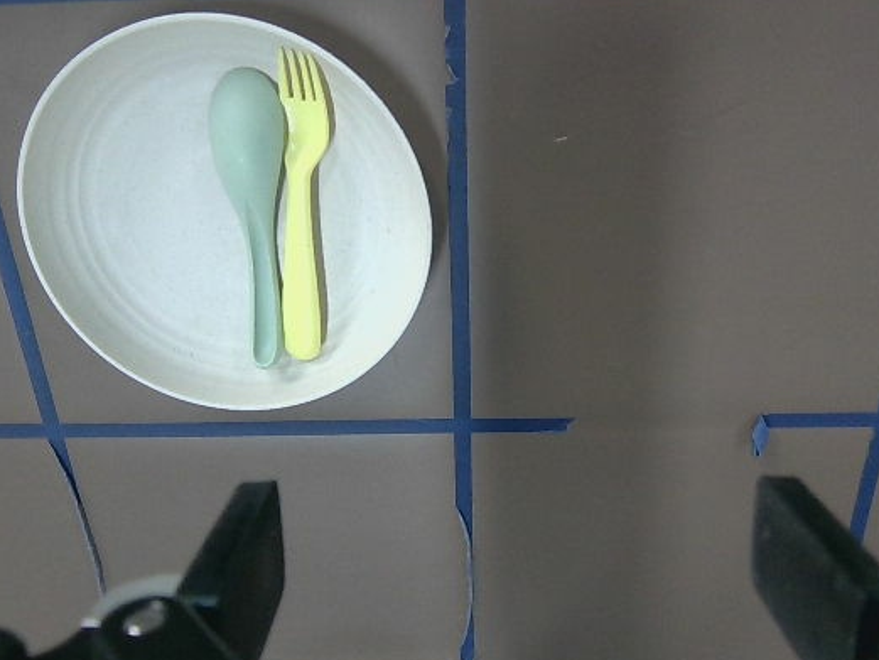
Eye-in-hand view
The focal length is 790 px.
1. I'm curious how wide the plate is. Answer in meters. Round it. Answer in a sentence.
The breadth of the plate is about 0.20 m.
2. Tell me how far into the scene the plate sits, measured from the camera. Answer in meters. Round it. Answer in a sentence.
The z-distance from the camera to the plate is 0.40 m.
